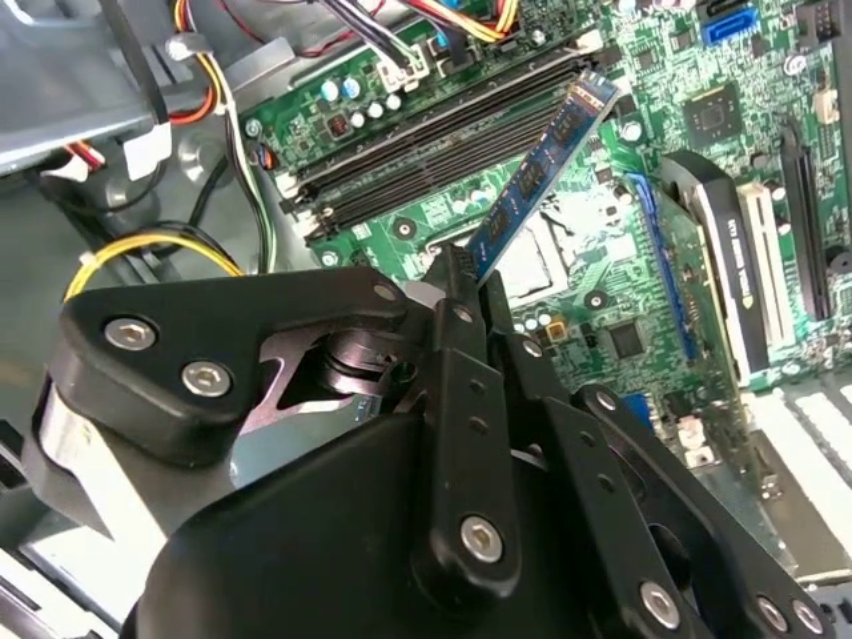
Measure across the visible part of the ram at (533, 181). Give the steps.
True size ≈ 6.2 cm
Endpoints: (476, 268), (603, 77)
Size in pixels = sqrt((603 - 476)^2 + (268 - 77)^2) = 229 px
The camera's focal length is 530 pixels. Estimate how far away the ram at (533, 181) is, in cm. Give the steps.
Distance from the camera = focal length * true size / size in pixels = 530 * 6.2 / 229 = 14.3 cm
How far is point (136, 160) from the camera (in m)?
0.178
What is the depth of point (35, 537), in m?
0.186
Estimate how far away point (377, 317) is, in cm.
11.1
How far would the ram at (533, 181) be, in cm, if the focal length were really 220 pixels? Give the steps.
Distance from the camera = focal length * true size / size in pixels = 220 * 6.2 / 229 = 6.0 cm
